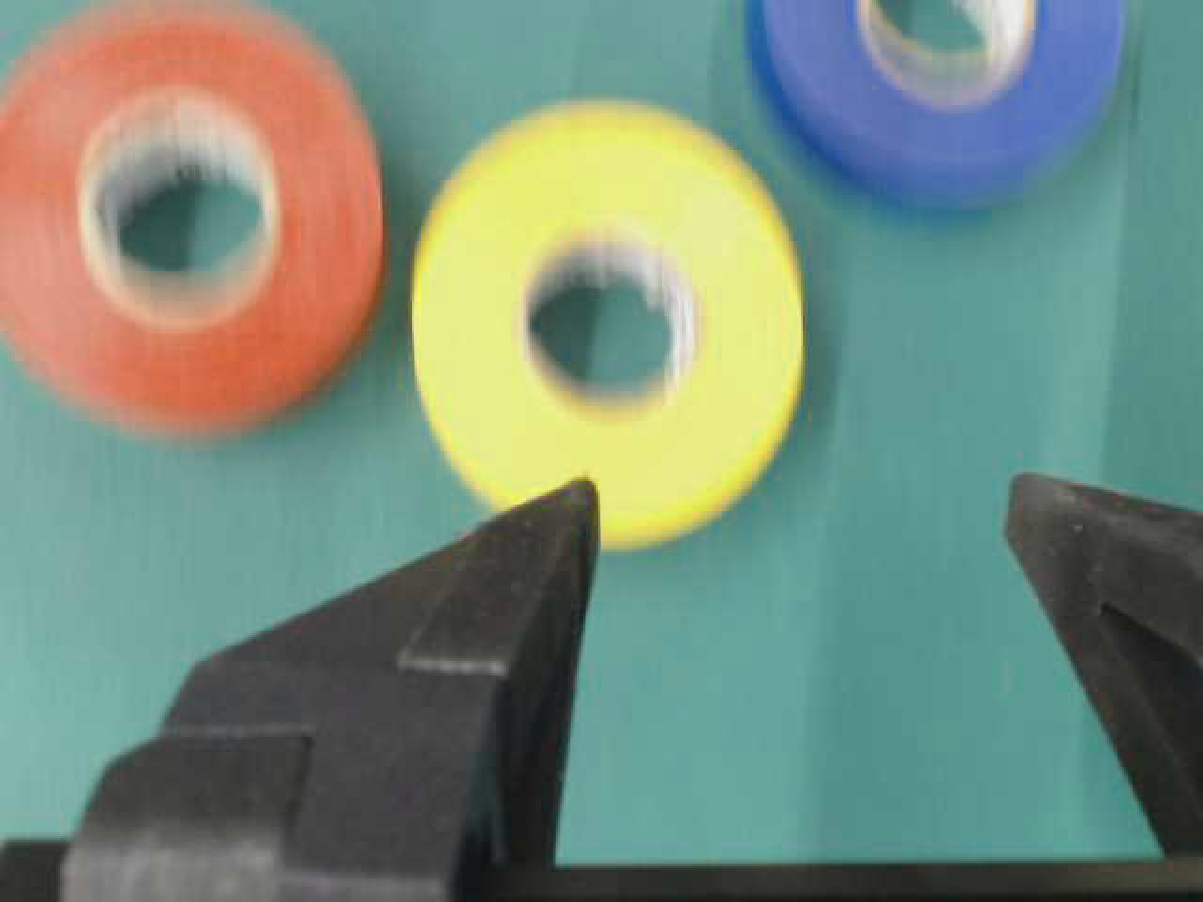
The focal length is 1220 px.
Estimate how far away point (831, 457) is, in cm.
25.2
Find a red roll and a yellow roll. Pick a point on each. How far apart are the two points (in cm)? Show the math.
Red roll: pixel (311, 262), depth ~ 23.0 cm
Yellow roll: pixel (743, 329), depth ~ 23.5 cm
Offset across the image ~ 8.3 cm
Depth offset = 23.5 - 23.0 = 0.5 cm
Straight-line distance = sqrt(offset across the image**2 + depth offset**2) = sqrt(8.3**2 + 0.5**2) = 8.3 cm
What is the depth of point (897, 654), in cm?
24.8
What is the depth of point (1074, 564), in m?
0.144
